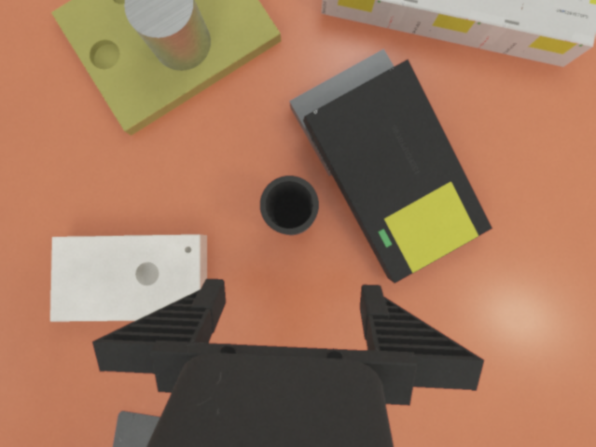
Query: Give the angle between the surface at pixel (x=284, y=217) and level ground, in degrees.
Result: about 0 degrees
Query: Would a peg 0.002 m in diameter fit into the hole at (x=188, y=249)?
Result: yes
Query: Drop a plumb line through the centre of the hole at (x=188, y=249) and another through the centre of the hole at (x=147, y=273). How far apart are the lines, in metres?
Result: about 0.031 m
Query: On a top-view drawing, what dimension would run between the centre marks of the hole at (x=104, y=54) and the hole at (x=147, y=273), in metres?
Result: about 0.154 m
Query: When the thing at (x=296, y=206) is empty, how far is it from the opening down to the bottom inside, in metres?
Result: about 0.046 m
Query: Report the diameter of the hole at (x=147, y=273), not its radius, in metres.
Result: about 0.015 m
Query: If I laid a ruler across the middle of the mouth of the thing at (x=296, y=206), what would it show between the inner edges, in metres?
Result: about 0.026 m
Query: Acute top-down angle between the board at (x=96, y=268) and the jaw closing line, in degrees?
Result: about 3 degrees
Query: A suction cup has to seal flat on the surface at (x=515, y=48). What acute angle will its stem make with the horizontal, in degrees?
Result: about 0 degrees
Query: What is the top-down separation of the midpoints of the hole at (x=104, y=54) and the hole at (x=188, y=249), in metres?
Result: about 0.148 m
